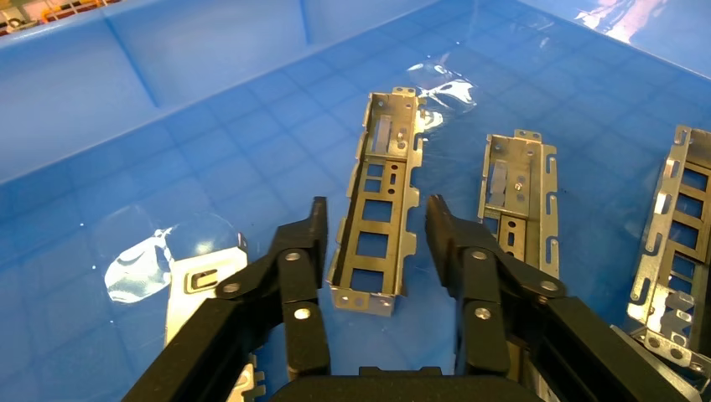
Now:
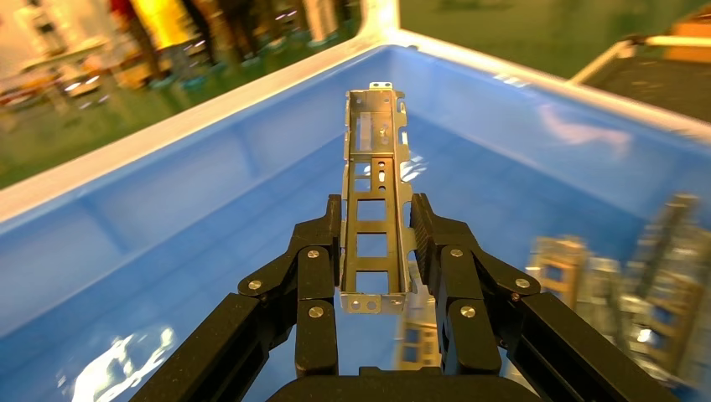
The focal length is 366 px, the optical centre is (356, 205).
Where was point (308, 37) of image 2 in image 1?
out of view
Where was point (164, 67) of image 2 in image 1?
out of view
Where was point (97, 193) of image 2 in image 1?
[123, 20]
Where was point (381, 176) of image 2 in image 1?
moved
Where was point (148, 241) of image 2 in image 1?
[182, 100]
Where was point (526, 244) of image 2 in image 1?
[648, 147]
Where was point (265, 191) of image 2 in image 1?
[319, 63]
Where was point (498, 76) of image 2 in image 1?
out of view
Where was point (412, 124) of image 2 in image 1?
[502, 8]
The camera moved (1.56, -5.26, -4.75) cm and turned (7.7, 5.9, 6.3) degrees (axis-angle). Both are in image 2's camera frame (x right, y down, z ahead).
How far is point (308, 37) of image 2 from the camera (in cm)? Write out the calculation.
Match in image 1: out of view, so can't triangulate
Depth by eye ≈ 335.7 cm
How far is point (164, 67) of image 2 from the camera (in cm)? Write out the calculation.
Match in image 1: out of view, so can't triangulate
Depth by eye ≈ 292.0 cm
